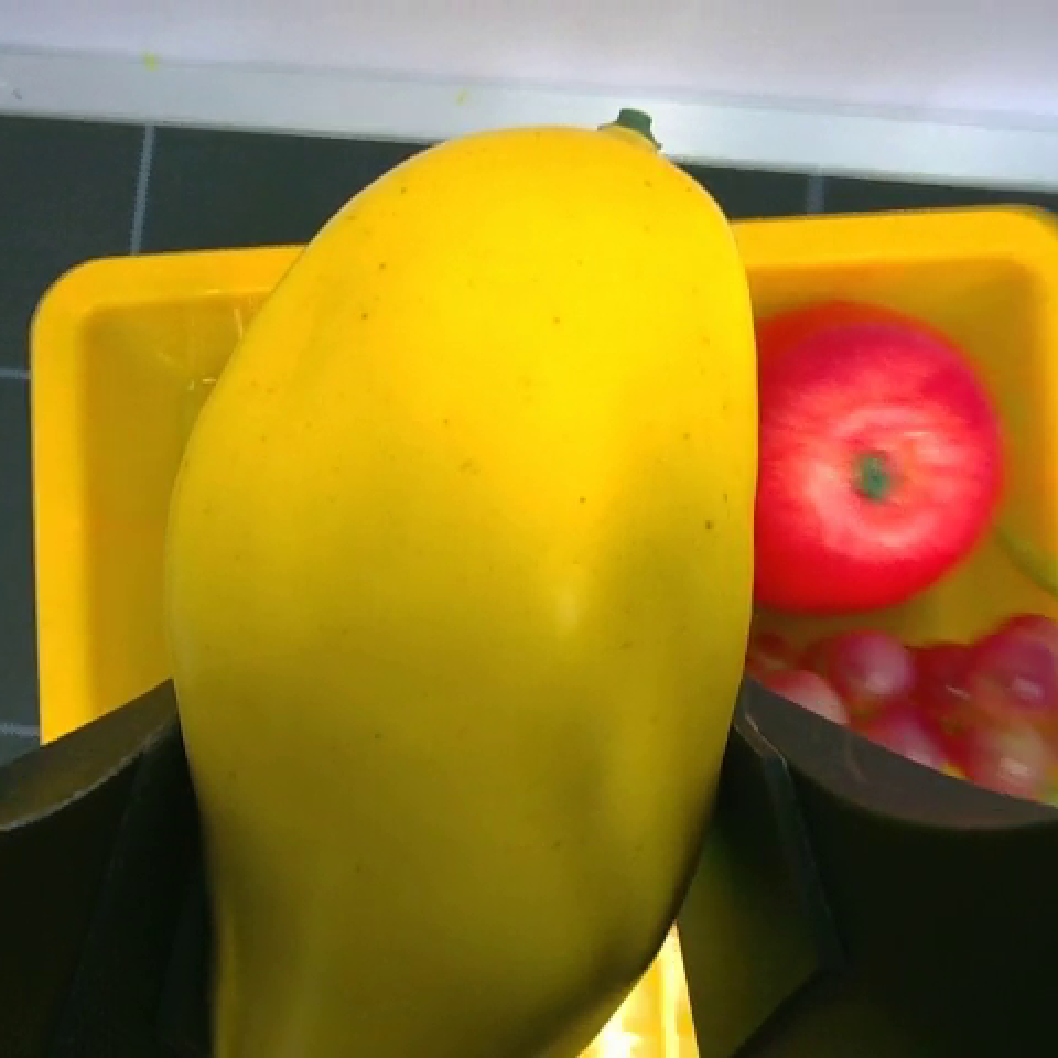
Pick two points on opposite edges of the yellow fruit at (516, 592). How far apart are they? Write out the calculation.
Real span ≈ 5.7 cm
Edges: (168, 592), (748, 592)
Span in pixels = 748 − 168 = 580 px
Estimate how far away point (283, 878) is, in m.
0.079
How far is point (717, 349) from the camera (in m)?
0.084
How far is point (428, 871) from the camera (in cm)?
7.4
